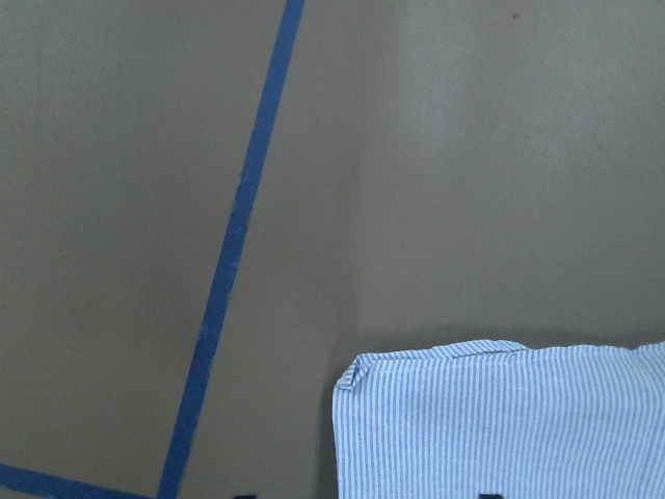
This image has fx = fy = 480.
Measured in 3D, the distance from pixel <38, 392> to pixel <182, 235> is 9.6 cm.
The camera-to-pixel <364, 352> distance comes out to 23.2 cm.
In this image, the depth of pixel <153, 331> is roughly 22.9 cm.
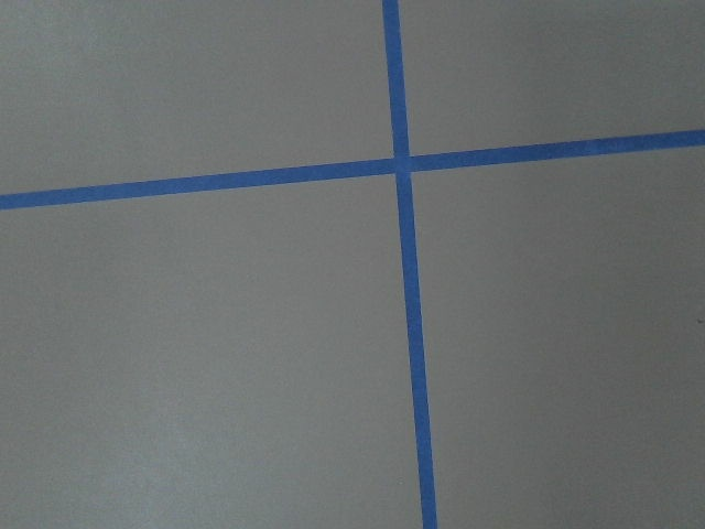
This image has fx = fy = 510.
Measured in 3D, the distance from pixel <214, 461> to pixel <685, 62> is 39.7 cm.
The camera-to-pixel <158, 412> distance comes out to 35.4 cm.
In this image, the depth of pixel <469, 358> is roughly 33.8 cm.
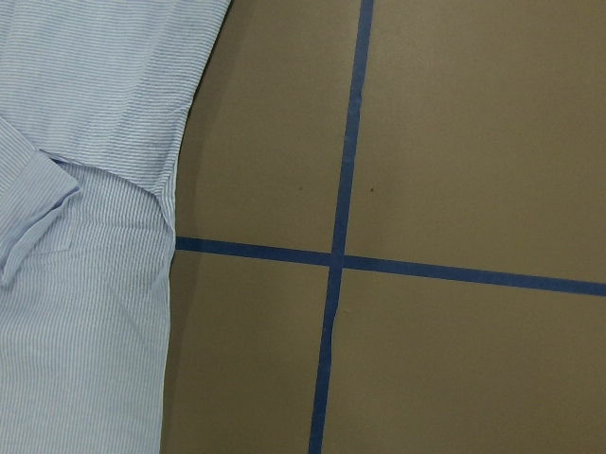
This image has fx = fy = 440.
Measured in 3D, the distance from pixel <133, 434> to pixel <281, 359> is 12.1 cm.
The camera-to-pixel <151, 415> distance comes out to 32.3 cm.
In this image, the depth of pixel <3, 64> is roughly 33.7 cm.
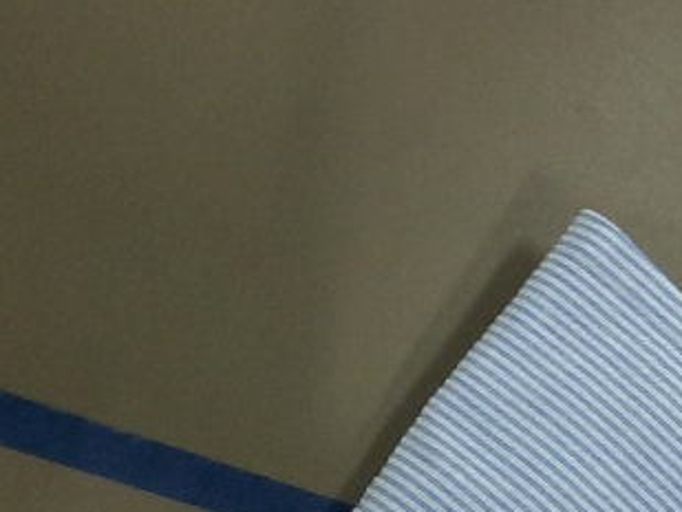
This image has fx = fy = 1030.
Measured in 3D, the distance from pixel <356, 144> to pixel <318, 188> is 1.3 cm.
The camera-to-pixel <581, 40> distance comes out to 24.5 cm.
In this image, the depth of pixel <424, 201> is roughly 23.1 cm.
